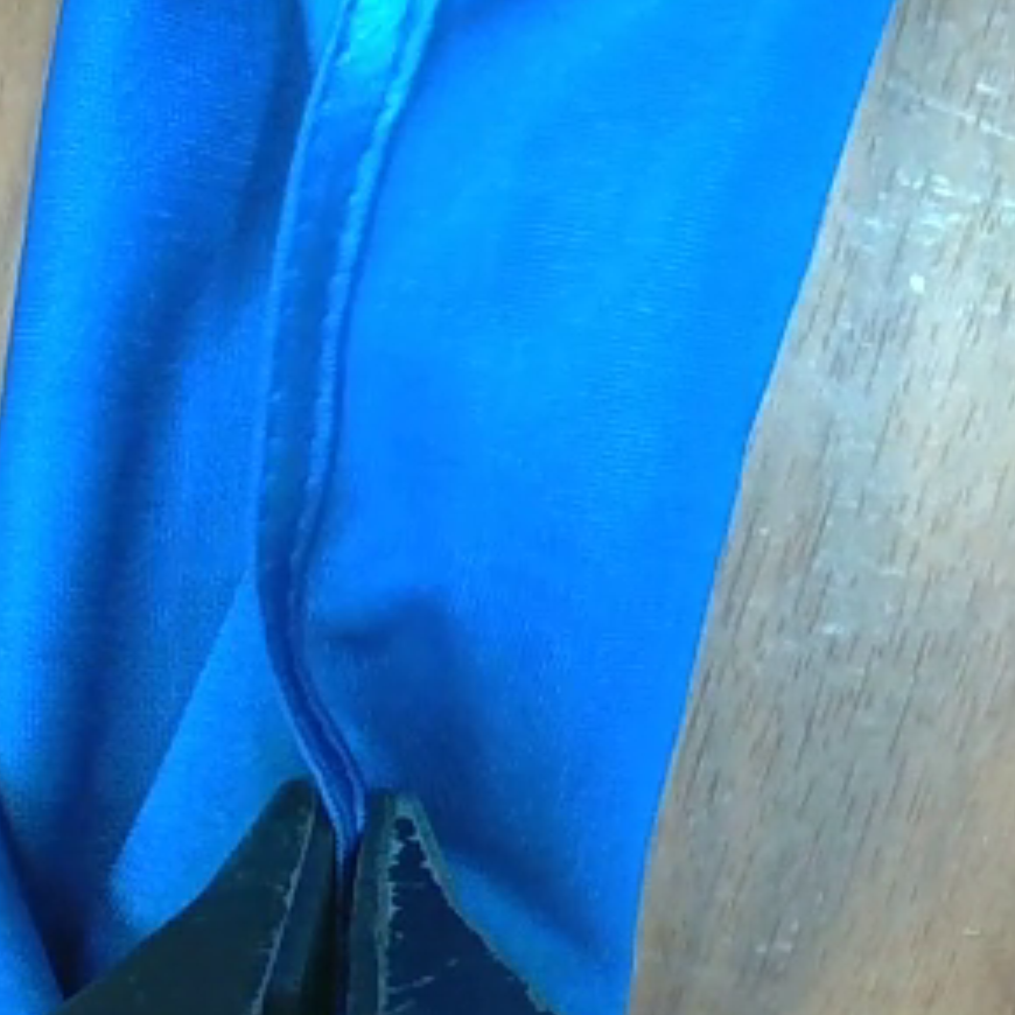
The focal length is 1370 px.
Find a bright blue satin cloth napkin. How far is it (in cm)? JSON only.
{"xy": [463, 50], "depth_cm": 13.8}
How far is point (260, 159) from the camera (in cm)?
14.2
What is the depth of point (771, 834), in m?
0.156
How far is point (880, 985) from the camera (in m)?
0.158
